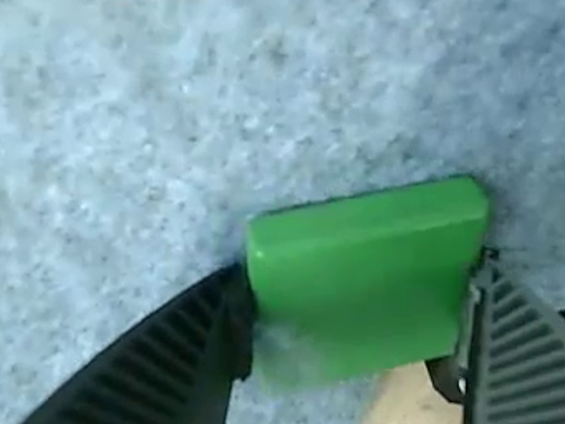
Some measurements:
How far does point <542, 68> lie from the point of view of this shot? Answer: 9.7 cm
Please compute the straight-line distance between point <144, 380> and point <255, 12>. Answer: 4.9 cm
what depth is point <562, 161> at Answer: 10.9 cm
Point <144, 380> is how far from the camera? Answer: 9.9 cm
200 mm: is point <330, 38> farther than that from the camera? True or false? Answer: false
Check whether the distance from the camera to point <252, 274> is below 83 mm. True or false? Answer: false
